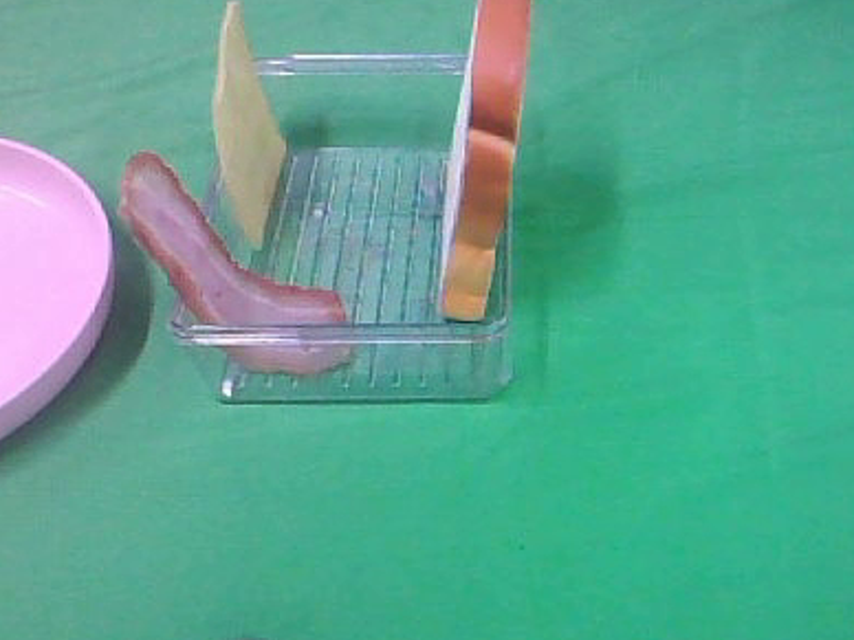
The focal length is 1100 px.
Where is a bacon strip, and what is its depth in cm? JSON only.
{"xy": [225, 295], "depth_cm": 44.9}
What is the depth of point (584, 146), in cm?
57.7
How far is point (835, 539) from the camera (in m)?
0.421
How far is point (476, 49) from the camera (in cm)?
41.0
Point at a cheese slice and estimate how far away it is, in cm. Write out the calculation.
Pixel: (249, 141)
Endpoints: (227, 6), (265, 229)
Size in pixels = sqrt((265 - 227)^2 + (229 - 6)^2) = 226 px
Real size: about 10.0 cm
Distance from the camera = focal length * real size / size in pixels = 1100 * 10.0 / 226 = 48.7 cm
